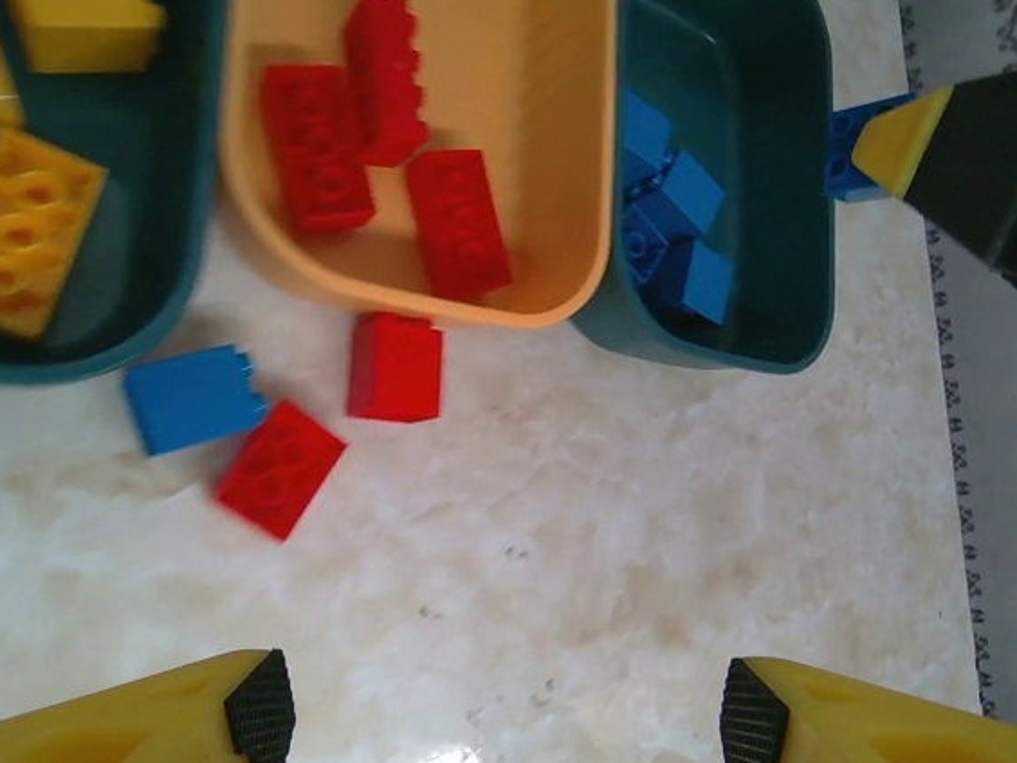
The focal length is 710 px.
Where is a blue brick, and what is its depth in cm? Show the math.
Pixel: (195, 397)
Edges: (134, 414), (247, 384)
Size in the image = sqrt((247 - 134)^2 + (414 - 384)^2) = 117 px
True size: about 3.9 cm
Depth = focal length * true size / size in the image = 710 * 3.9 / 117 = 23.7 cm
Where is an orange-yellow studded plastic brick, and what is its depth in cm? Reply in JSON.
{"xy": [22, 217], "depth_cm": 23.4}
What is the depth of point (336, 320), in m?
0.315
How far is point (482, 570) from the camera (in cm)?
34.5
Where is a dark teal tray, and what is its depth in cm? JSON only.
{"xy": [146, 127], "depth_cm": 27.4}
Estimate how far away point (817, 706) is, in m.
0.074
